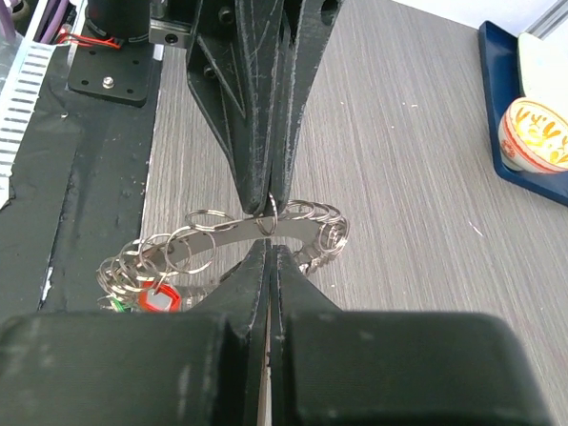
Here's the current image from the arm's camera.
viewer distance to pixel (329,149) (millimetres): 420
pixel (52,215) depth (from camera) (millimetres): 284
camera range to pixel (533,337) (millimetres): 399
